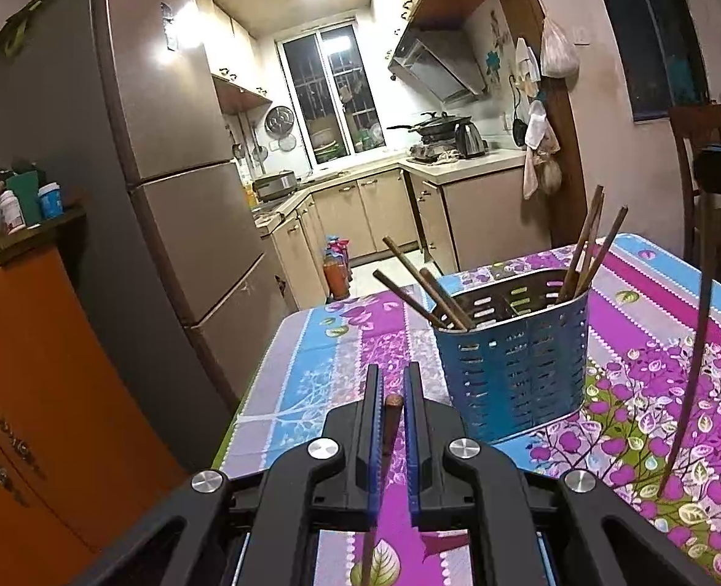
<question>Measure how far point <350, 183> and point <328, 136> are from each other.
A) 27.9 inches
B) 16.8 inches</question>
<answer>A)</answer>
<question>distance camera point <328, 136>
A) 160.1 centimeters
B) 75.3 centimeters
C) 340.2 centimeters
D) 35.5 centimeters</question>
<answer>C)</answer>
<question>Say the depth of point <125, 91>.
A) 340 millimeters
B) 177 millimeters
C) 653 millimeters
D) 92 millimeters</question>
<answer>C)</answer>
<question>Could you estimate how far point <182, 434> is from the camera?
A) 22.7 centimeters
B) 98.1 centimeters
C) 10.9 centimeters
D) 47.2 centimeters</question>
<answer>B)</answer>
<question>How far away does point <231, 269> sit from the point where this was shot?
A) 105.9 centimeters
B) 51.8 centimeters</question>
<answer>A)</answer>
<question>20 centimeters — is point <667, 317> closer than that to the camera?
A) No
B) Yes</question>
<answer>A)</answer>
